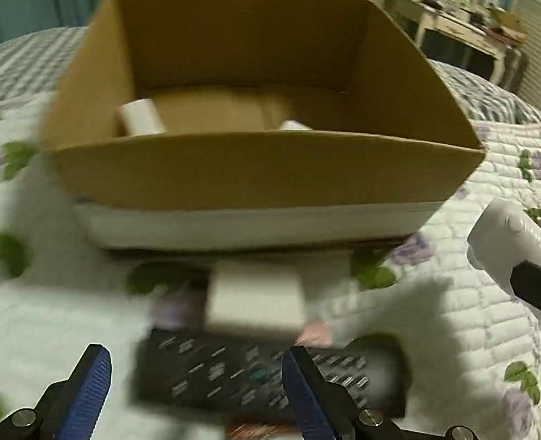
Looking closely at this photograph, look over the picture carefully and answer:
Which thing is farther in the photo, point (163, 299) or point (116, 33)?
point (116, 33)

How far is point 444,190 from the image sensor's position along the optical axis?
0.602 feet

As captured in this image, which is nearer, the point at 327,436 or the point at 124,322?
the point at 327,436

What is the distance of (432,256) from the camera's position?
0.24 m

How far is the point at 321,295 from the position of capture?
0.711 ft

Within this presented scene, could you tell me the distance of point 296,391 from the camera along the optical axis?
0.10 m

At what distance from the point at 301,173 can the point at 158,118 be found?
0.17m

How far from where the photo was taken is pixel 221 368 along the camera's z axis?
153mm

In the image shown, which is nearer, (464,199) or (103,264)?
(103,264)

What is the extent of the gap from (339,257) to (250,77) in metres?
0.19

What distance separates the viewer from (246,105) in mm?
296

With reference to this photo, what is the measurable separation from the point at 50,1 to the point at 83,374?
2.25m

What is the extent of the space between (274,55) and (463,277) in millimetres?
247

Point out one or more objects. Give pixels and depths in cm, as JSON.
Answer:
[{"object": "black remote control", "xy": [235, 379], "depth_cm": 15.1}, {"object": "cardboard box", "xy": [263, 169], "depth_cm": 14.8}, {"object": "white block", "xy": [255, 299], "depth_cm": 17.8}]

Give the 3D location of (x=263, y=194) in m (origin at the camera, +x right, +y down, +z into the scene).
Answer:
(-0.003, -0.012, 0.162)

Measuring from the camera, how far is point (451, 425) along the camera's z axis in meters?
0.16

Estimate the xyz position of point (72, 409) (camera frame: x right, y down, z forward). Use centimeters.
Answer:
(-4.8, 4.8, 6.4)

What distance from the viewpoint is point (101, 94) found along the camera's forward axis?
0.19 metres
